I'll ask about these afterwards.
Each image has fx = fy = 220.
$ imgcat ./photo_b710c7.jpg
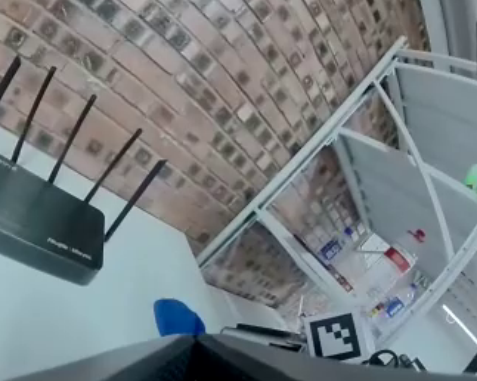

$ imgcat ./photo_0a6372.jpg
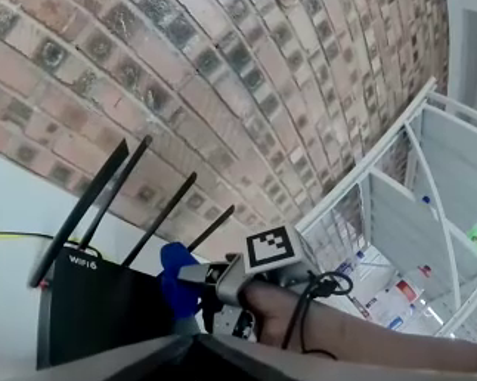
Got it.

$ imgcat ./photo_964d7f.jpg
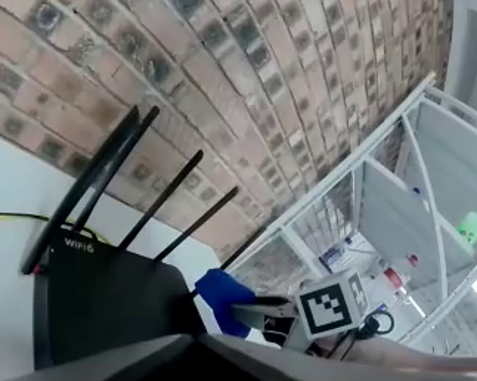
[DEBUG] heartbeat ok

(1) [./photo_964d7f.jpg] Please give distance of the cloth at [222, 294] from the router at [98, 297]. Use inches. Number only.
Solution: 8.0
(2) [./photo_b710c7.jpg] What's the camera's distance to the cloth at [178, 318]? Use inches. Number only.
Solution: 13.5
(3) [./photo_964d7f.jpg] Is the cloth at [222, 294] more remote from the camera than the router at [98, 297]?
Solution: Yes.
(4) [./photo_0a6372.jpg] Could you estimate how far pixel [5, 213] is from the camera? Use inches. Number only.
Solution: 8.7
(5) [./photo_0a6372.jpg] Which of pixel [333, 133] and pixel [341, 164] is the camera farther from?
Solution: pixel [341, 164]
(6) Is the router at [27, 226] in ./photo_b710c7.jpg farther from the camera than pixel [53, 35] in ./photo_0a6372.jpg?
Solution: No.
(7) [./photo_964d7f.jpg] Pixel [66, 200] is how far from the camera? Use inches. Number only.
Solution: 6.2
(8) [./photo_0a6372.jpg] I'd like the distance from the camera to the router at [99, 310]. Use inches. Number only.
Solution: 8.2
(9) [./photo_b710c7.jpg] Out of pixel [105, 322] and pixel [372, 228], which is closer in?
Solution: pixel [105, 322]
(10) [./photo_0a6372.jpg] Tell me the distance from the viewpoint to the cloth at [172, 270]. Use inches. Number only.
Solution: 12.7
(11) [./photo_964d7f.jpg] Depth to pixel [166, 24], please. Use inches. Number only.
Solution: 13.4
